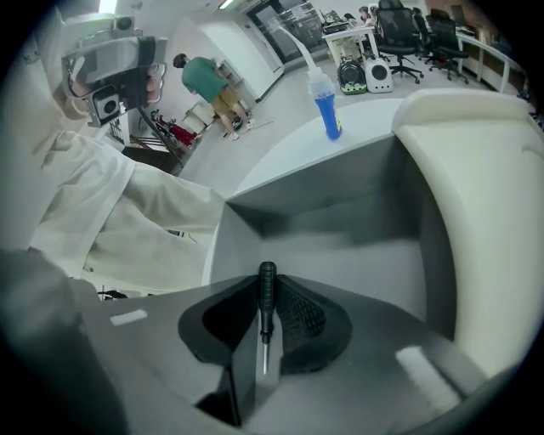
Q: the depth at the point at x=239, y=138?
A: 1.97 meters
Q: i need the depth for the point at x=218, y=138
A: 2.59 meters
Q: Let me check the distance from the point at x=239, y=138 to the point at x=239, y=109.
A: 0.64 meters
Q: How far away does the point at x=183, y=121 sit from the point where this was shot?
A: 2.57 meters
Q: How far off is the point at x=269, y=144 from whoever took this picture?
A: 1.45 meters
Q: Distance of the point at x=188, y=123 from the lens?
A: 2.65 meters
